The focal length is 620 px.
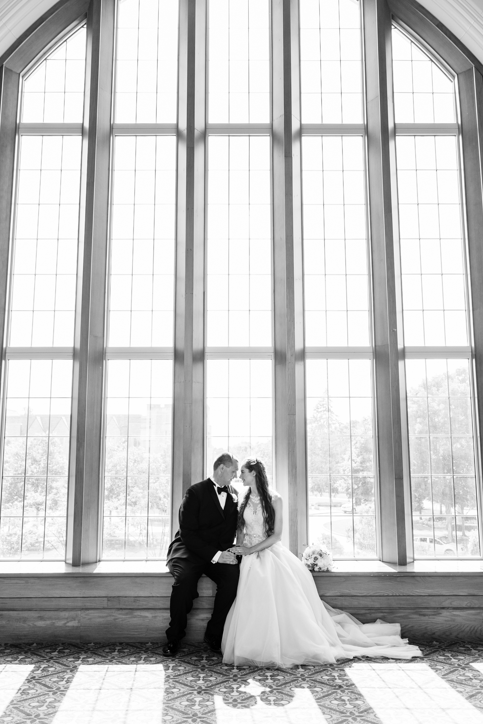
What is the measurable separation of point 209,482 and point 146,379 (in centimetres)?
137

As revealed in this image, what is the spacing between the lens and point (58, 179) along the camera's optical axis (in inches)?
248

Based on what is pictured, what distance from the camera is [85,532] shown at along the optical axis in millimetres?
5728

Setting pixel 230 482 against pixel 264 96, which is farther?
pixel 264 96

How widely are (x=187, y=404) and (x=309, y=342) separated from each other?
1.38 m

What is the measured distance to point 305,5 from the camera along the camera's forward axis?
256 inches

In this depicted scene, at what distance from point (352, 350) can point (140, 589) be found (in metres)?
2.94

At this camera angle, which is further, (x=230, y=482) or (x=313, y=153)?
(x=313, y=153)

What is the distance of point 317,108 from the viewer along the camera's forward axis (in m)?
6.43

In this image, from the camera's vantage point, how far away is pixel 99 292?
6009 mm

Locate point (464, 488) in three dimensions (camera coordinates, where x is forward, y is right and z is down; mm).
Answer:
(5979, 2133, 1206)

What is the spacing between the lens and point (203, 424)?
597 centimetres

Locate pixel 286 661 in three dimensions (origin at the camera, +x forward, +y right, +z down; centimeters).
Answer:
(453, 32, 214)

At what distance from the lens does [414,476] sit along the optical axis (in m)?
5.98

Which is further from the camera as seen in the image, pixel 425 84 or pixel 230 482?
pixel 425 84

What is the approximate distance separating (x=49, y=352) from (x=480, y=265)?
434cm

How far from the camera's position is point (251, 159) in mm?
6394

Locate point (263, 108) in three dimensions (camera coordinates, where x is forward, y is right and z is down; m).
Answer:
(6.44, 0.24, -2.71)

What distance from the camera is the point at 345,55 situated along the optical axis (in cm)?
648

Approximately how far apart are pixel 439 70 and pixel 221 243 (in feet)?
9.95

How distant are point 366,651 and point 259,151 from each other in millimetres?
4758
